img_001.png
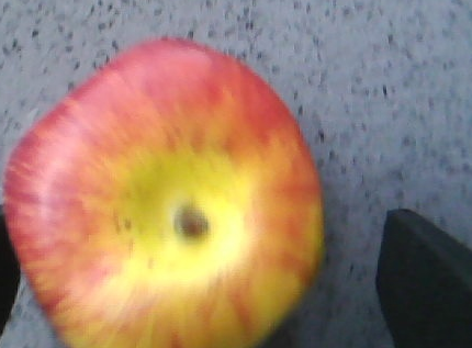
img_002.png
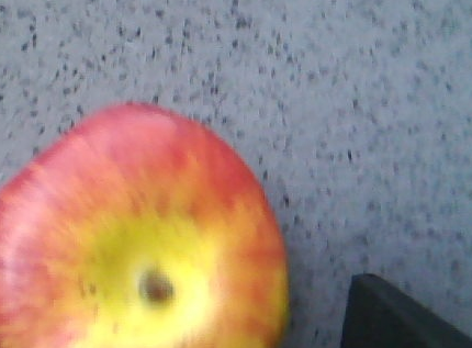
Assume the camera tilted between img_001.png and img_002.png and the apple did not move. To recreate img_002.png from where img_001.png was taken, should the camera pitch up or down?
up
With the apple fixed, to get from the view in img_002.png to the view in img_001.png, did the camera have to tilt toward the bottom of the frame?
yes
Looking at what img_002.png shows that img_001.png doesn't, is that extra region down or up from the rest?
up
